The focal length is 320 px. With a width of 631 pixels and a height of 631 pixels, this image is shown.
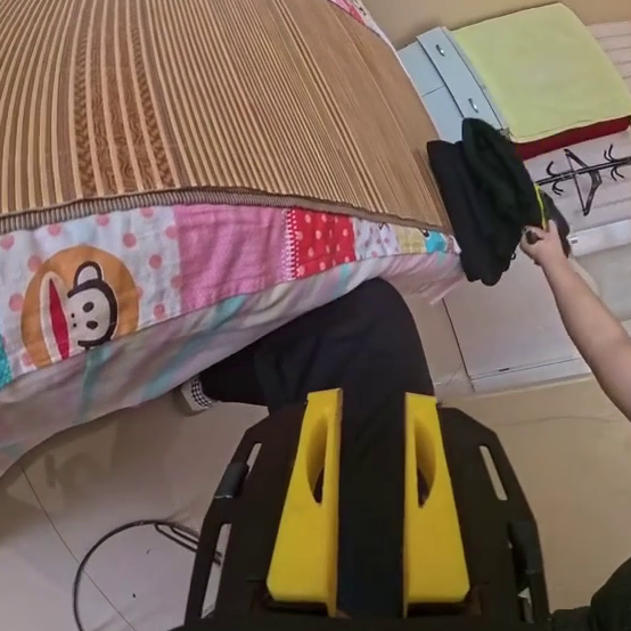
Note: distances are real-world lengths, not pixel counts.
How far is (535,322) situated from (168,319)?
309.0 centimetres

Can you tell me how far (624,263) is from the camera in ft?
6.513

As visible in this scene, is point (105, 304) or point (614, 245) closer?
point (105, 304)

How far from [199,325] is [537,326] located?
3.067 meters

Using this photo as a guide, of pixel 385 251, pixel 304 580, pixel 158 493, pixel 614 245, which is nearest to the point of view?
pixel 304 580

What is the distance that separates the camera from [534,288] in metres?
2.489

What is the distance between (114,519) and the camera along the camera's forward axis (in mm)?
673

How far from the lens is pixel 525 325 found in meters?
2.577

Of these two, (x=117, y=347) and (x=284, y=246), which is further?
(x=284, y=246)

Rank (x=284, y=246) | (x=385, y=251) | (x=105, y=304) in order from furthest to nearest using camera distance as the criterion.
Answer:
1. (x=385, y=251)
2. (x=284, y=246)
3. (x=105, y=304)

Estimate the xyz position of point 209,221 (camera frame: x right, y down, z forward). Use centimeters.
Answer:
(-9.5, -8.6, 28.3)

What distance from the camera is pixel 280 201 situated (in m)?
0.362

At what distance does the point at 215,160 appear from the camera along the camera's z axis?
0.986ft

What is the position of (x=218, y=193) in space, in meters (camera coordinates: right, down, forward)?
(-0.092, -0.117, 0.297)

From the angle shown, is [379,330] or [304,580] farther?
[379,330]

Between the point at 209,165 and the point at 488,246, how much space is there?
903 millimetres

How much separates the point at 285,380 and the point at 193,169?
0.270 m

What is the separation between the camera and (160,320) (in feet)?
0.836

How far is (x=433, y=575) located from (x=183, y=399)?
1029 mm

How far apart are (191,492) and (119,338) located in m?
0.855

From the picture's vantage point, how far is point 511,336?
8.747ft

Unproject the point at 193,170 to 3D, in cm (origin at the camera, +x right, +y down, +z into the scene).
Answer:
(-11.2, -13.4, 27.7)

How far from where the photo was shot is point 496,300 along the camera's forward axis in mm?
2704
